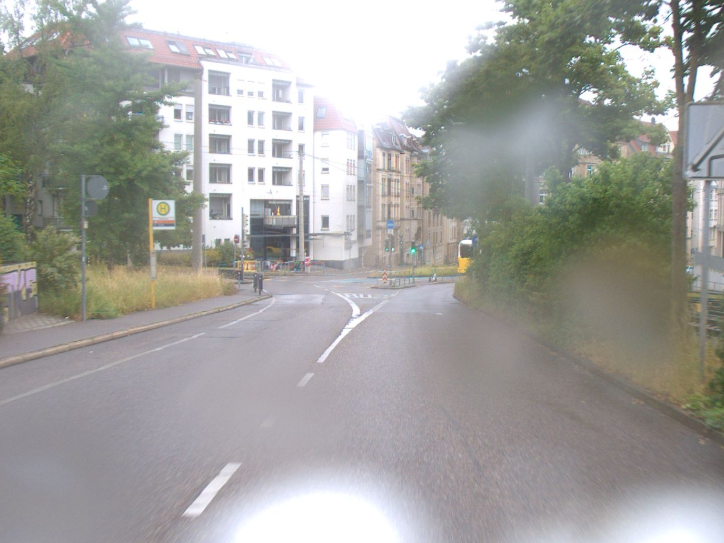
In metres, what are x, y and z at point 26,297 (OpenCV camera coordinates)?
(-8.15, 0.60, 21.34)

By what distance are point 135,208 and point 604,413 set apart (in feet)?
102

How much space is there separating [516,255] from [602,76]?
18.3 ft

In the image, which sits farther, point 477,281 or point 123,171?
point 477,281

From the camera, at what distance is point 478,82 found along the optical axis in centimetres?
2178

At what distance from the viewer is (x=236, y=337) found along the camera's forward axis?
1993 cm

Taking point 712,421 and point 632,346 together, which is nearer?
point 712,421

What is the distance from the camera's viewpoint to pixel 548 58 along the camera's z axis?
13.2 m

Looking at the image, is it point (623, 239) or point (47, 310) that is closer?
point (623, 239)

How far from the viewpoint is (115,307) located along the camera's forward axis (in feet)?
80.7

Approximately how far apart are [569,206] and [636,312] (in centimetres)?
237

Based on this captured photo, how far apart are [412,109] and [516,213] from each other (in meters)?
7.85

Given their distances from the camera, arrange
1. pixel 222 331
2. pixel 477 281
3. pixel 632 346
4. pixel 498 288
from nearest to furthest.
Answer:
pixel 632 346 → pixel 222 331 → pixel 498 288 → pixel 477 281

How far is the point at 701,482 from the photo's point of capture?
6242 millimetres

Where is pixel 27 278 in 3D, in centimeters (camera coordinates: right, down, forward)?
(-814, 16, 2140)

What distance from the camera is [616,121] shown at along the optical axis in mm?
20562

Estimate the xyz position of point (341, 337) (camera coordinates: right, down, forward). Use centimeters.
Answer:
(-45, 142, 1910)

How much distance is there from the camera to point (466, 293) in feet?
127

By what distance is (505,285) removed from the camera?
25385 mm

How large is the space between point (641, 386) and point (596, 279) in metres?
4.38

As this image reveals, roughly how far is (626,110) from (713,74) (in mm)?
9678

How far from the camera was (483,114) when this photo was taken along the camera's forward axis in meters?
20.4

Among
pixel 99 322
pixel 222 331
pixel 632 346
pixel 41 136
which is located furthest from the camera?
pixel 41 136
